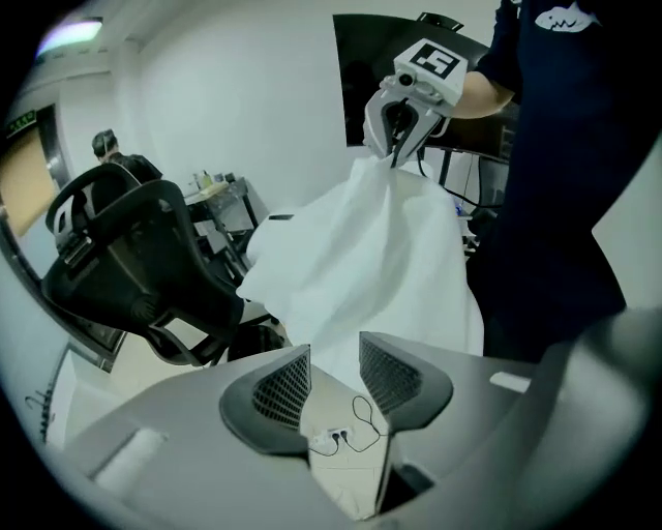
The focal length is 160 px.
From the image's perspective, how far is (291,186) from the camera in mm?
1237

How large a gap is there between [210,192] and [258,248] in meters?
0.571

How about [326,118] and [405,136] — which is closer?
[405,136]

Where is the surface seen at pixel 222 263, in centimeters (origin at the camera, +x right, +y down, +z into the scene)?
(-59.0, 1.5, 73.5)

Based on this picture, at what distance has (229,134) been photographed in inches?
35.70

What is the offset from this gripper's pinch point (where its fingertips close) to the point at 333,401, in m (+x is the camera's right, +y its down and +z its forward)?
(-0.005, 0.712, 0.569)

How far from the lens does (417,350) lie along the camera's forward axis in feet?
0.218

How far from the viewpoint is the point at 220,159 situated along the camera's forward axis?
1.045 metres

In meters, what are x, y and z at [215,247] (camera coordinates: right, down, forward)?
(-0.558, -0.061, 0.640)

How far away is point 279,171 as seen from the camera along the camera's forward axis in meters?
1.146

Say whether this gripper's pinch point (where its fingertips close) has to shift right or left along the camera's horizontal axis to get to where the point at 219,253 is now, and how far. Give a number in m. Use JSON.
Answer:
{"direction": "left", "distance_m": 0.534}

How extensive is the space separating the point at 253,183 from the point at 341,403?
67.69 inches

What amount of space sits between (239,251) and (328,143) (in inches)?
44.14

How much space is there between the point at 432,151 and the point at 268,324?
1814 millimetres

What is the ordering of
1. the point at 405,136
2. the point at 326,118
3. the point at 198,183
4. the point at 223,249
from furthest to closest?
the point at 198,183
the point at 326,118
the point at 223,249
the point at 405,136

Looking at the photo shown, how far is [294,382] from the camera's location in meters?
0.082

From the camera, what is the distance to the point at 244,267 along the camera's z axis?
1259mm

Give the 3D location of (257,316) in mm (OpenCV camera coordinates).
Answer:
(-598, 438, 1119)

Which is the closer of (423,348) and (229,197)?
(423,348)

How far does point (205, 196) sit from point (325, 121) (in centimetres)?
98.9

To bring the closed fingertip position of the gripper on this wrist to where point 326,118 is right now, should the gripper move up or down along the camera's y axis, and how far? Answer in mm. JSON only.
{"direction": "up", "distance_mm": 1058}

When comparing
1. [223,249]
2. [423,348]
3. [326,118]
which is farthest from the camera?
[326,118]

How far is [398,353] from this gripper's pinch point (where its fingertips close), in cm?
5.0

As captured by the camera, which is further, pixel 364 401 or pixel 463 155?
pixel 463 155

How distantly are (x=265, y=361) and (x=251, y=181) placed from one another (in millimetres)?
1512

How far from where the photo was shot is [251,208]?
136.4 centimetres

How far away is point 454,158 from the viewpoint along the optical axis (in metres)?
0.954
